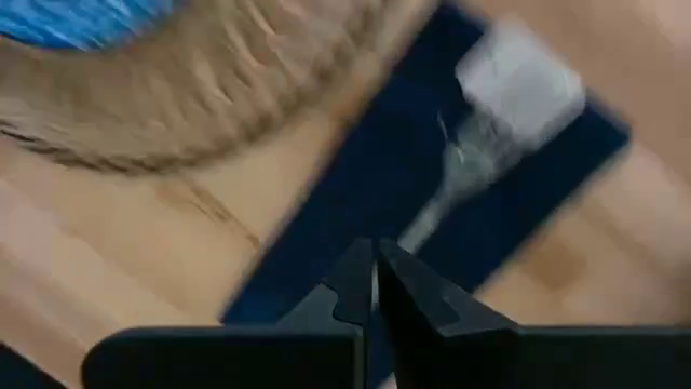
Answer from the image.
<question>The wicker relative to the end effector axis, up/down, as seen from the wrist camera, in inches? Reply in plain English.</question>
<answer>Looks like 1.3 in up.</answer>
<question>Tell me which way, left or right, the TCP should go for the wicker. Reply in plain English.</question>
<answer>My answer: left.</answer>
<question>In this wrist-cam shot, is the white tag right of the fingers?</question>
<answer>yes</answer>
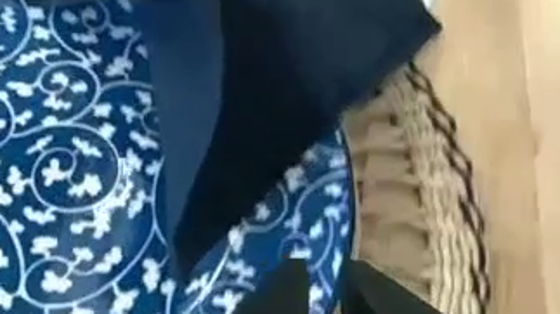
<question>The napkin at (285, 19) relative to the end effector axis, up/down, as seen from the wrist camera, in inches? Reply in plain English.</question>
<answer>Looks like 1.6 in up.</answer>
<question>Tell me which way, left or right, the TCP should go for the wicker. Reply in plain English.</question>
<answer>My answer: right.</answer>
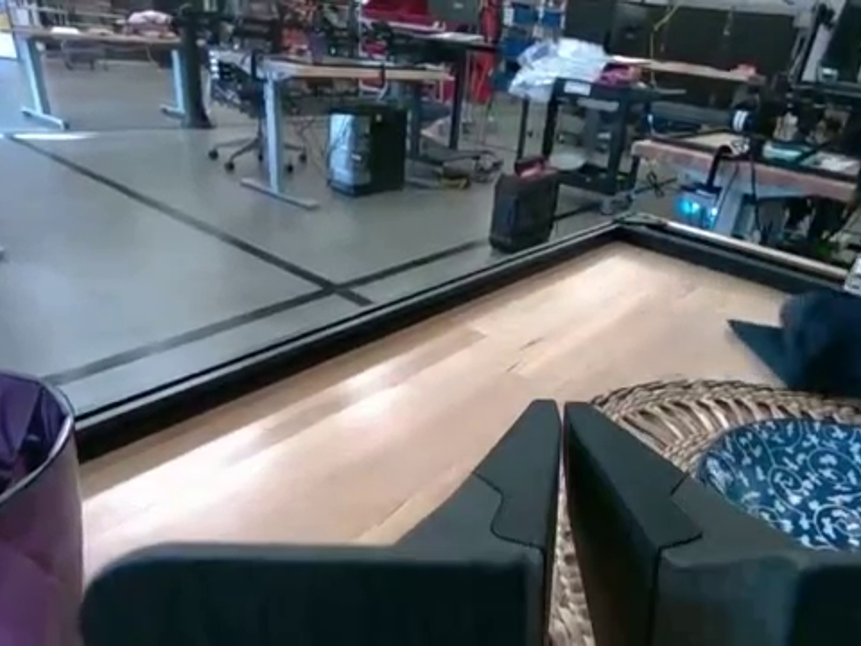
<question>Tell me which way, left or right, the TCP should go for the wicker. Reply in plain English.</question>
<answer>My answer: right.</answer>
